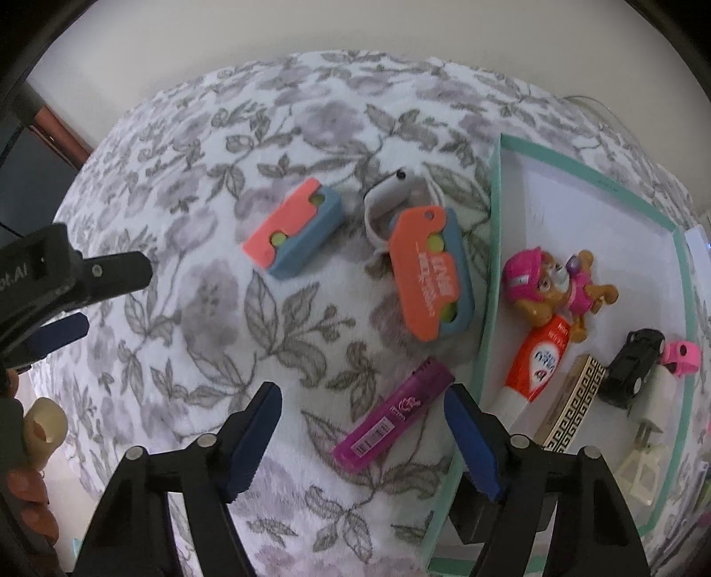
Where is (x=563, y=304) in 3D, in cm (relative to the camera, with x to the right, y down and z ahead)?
(11.4, -0.4, 12.3)

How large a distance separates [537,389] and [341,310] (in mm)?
125

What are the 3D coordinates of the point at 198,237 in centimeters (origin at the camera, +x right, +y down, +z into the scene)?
(-13.8, -6.4, 19.7)

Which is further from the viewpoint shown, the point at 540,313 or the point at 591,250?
the point at 591,250

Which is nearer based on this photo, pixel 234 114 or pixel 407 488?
pixel 407 488

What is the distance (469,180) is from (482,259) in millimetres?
67

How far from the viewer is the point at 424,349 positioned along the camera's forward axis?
0.156 metres

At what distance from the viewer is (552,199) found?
0.165 meters

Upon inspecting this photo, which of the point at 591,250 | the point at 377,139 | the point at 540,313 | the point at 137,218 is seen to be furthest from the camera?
the point at 137,218

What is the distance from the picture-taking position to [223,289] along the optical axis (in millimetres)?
182

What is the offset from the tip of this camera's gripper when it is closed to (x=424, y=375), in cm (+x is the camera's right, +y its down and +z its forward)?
(3.4, -0.2, 1.5)

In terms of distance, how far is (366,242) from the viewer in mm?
177

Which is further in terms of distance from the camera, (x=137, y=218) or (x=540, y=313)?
(x=137, y=218)

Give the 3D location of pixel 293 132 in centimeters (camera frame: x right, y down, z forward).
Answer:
(-6.4, -17.1, 21.3)

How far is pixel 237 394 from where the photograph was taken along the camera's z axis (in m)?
0.163

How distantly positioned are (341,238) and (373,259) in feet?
0.089

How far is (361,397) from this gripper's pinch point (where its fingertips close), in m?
0.028

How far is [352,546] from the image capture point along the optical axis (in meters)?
0.129

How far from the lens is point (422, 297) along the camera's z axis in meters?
0.137

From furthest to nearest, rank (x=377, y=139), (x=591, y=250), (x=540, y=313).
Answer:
(x=377, y=139)
(x=591, y=250)
(x=540, y=313)

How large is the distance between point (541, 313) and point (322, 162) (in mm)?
193

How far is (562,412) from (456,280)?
103mm

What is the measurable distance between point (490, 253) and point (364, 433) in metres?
0.135

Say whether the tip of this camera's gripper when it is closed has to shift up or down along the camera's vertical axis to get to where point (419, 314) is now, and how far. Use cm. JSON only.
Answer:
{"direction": "up", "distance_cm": 3.5}

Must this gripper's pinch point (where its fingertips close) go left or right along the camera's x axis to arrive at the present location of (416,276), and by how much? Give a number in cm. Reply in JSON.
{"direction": "right", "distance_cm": 2.7}

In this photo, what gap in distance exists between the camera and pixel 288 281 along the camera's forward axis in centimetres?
17.7

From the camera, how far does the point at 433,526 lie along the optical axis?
117mm
